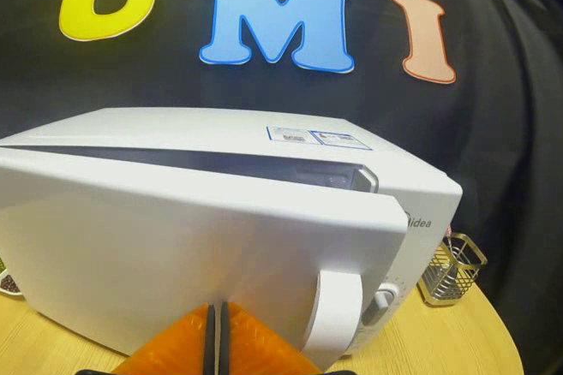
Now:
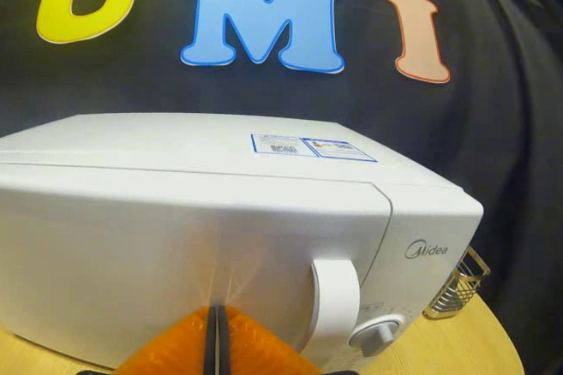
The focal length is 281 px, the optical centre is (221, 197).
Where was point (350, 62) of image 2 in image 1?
[359, 63]
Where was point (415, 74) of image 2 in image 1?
[421, 74]
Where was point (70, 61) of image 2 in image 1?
[92, 57]
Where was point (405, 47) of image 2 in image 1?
[413, 48]
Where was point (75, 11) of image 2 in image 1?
[97, 10]
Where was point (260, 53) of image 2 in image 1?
[275, 53]
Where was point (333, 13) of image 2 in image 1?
[344, 15]
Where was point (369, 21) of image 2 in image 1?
[378, 23]
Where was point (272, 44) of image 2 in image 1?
[285, 44]
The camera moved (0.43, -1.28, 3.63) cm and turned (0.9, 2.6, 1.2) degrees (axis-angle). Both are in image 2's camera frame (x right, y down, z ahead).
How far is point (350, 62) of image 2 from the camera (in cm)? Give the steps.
Match in image 1: (359, 63)
Lens distortion: too large to triangulate
Depth by eye ≈ 48.7 cm
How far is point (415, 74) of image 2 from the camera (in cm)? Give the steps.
Match in image 1: (421, 74)
Lens distortion: too large to triangulate
Depth by eye ≈ 46.4 cm
